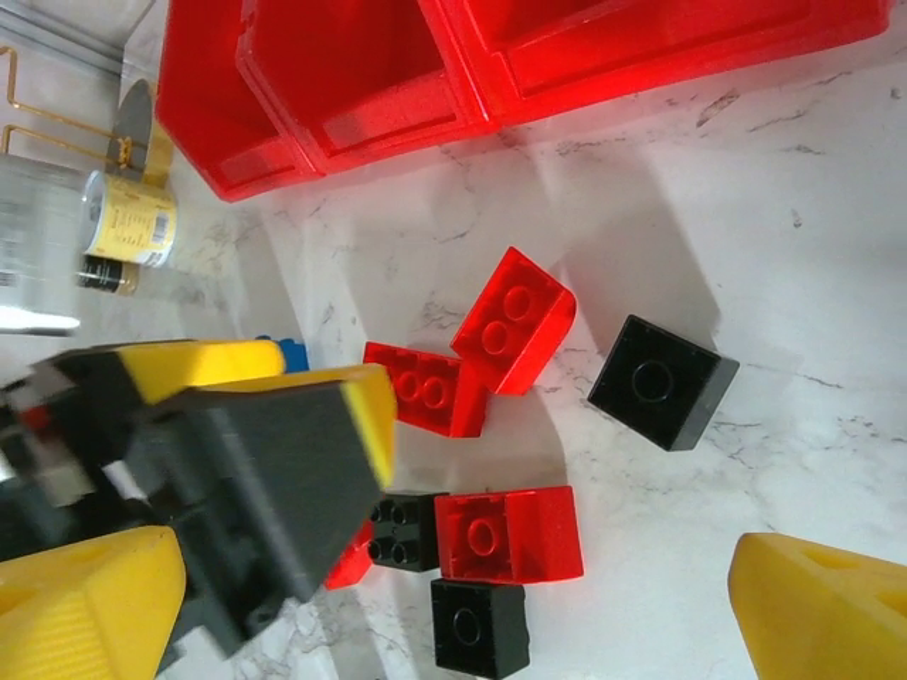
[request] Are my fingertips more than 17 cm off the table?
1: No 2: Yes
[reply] 1
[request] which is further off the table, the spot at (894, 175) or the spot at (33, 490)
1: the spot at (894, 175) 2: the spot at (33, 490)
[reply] 2
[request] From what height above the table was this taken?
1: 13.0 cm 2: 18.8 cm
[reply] 2
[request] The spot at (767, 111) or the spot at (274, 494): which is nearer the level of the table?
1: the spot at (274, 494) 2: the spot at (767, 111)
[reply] 2
